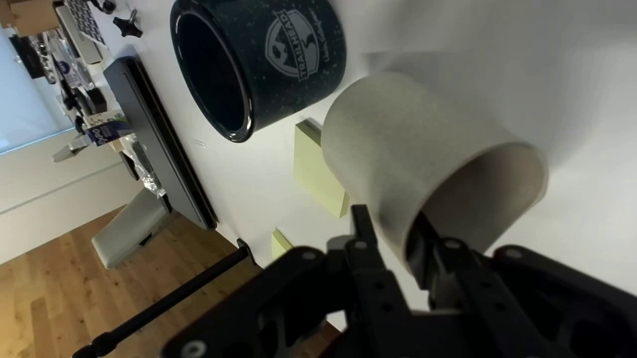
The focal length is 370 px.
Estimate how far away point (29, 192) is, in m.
3.412
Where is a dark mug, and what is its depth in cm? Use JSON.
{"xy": [264, 64], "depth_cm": 23.4}
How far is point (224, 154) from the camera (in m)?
0.606
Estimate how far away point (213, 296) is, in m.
2.319
